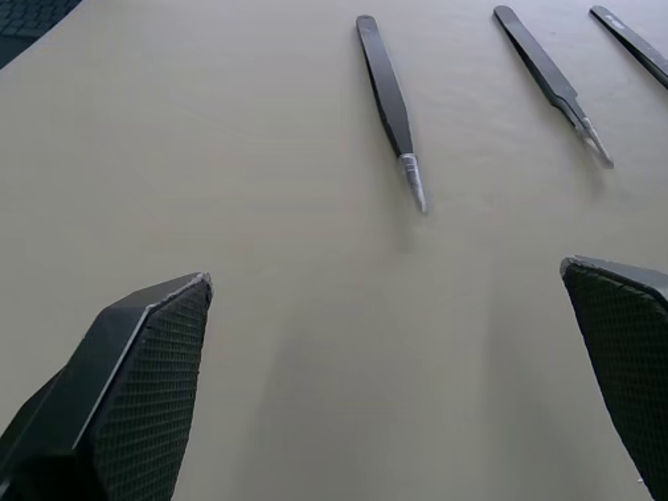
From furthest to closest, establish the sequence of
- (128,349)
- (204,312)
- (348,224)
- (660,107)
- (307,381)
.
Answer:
(660,107)
(348,224)
(307,381)
(204,312)
(128,349)

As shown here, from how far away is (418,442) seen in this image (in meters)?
0.110

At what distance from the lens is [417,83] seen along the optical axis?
0.200 metres

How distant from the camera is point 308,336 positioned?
12.6 cm

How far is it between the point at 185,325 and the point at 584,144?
0.154 meters

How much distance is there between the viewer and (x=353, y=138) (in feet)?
0.580

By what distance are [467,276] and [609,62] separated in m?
0.140

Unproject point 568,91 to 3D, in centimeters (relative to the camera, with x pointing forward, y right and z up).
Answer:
(19.5, 9.0, 6.1)

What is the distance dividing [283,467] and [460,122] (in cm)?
13.3

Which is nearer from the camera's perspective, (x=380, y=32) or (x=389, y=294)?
(x=389, y=294)

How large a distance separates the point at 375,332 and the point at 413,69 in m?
0.124

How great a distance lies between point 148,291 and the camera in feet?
0.279

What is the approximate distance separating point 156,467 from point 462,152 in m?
0.137

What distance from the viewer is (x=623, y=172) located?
16.9cm

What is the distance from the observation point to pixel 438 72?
20.6 cm

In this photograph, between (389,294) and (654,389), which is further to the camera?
(389,294)

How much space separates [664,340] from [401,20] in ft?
0.665

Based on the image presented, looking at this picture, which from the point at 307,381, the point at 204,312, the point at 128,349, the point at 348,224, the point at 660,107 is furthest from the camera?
the point at 660,107

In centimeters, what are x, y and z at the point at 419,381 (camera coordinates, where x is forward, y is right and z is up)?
(11.9, 2.0, -3.0)

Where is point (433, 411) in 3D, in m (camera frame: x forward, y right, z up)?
(0.114, 0.022, -0.035)

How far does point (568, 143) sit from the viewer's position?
0.178 metres

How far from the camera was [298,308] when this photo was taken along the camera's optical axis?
131 mm
